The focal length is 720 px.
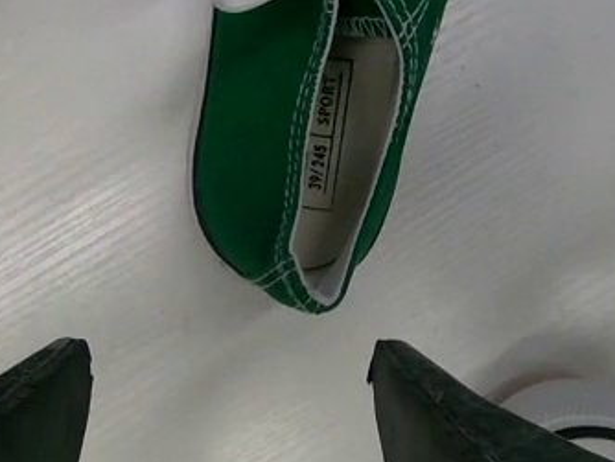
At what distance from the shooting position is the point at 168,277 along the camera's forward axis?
0.834 feet

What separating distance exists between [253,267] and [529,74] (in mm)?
125

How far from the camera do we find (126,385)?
25.6 cm

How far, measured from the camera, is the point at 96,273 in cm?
25.2

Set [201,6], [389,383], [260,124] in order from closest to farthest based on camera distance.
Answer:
[389,383], [260,124], [201,6]

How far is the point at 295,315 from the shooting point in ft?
0.85

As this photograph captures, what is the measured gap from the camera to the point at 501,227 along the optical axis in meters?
0.26

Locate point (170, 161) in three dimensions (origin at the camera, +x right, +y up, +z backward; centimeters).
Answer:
(-4.8, 2.4, -25.1)

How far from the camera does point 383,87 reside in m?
0.24

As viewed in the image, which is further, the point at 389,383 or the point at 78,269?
the point at 78,269

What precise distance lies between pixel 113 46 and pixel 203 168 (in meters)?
0.06

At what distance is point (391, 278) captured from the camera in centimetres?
26.2

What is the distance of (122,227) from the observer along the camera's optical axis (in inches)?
9.89

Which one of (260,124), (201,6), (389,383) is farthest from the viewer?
(201,6)

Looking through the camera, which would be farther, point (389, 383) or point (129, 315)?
point (129, 315)

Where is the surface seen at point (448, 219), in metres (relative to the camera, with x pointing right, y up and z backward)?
(0.050, 0.004, -0.261)

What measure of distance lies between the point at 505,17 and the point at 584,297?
0.10 meters

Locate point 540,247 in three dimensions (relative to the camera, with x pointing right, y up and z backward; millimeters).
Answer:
(83, -6, -265)

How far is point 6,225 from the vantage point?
247mm

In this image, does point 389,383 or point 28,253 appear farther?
point 28,253

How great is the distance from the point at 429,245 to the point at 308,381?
0.07m

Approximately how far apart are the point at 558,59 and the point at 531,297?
84mm

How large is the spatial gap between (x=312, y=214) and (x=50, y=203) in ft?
0.30
